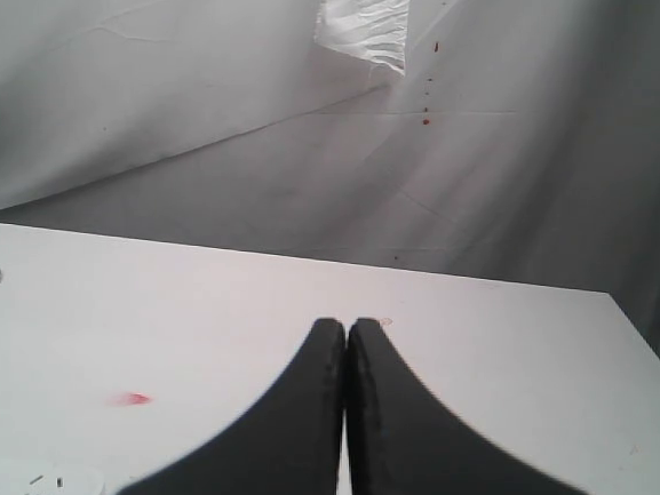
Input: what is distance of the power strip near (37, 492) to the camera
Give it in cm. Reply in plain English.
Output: From the lens, the power strip near (37, 492) is about 33.2 cm away.
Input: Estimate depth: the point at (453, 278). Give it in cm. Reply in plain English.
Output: The point at (453, 278) appears at a camera distance of 71.5 cm.
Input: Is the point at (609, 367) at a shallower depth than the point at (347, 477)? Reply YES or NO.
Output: NO
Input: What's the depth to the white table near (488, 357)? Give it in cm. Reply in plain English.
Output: The white table near (488, 357) lies at roughly 56.2 cm from the camera.
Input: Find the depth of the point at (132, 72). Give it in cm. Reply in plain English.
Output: The z-distance from the camera to the point at (132, 72) is 91.9 cm.
